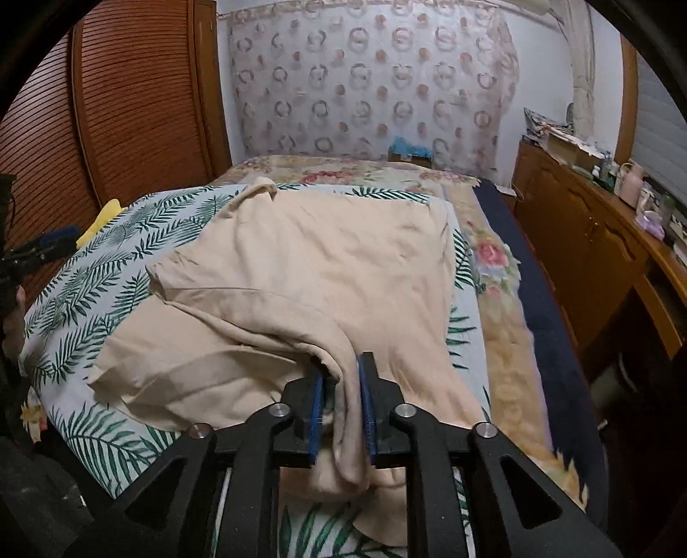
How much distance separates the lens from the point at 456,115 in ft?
5.122

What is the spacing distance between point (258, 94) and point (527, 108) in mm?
2143

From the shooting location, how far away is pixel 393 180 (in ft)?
4.209

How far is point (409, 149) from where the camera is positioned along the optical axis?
178.3 centimetres

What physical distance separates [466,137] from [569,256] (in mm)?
1218

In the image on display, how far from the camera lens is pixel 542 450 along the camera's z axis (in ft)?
1.180

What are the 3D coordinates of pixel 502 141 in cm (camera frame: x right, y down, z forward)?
(125.3, -119.4, 157.8)

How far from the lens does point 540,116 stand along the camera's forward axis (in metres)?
1.249

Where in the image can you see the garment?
(326, 258)

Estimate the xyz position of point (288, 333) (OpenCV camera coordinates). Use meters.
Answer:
(-0.023, 0.017, 0.118)

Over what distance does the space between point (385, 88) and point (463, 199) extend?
1.185 meters

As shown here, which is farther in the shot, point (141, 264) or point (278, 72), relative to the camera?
point (278, 72)

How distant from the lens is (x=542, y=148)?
122.4 cm

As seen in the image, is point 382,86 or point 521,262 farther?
point 382,86

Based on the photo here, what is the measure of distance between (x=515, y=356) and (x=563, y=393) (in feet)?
0.545

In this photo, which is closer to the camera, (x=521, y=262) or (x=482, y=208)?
(x=521, y=262)

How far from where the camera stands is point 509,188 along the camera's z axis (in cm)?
179.1

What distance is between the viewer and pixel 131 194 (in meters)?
0.836
